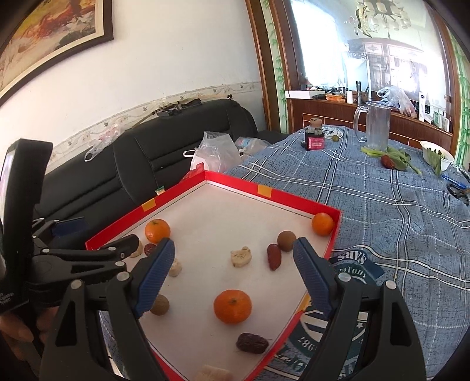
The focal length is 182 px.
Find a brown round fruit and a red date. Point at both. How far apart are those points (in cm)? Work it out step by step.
Brown round fruit: pixel (286, 240), depth ≈ 19.3 cm
Red date: pixel (252, 343), depth ≈ 10.5 cm
Offset across the image ≈ 7.8 cm
Depth offset = 19.3 - 10.5 = 8.8 cm
Straight-line distance = sqrt(offset across the image^2 + depth offset^2) = sqrt(7.8^2 + 8.8^2) = 11.8 cm
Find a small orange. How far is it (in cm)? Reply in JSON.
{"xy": [322, 224], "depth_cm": 20.2}
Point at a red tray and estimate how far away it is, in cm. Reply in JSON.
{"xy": [296, 200], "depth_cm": 24.8}
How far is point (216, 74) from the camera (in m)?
1.243
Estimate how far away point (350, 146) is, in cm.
44.8
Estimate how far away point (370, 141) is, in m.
0.386
